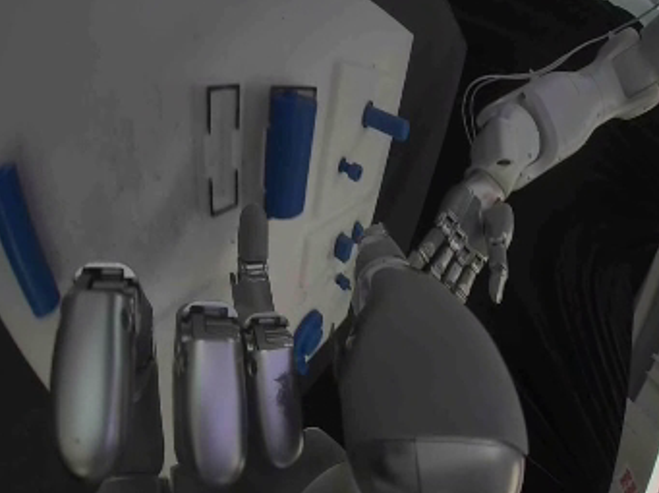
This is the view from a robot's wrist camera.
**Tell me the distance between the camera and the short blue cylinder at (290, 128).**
That's 0.136 m.

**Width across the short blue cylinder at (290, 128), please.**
0.026 m, roughly.

